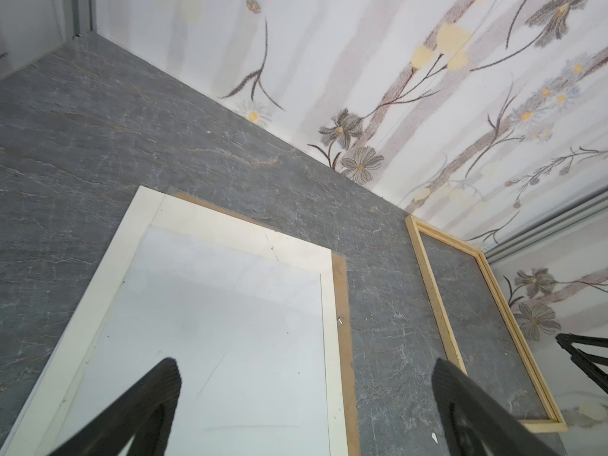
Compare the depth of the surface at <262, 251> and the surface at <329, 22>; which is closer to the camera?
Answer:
The surface at <262, 251>.
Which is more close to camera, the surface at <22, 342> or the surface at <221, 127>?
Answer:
The surface at <22, 342>.
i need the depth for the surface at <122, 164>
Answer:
About 34.1 cm.
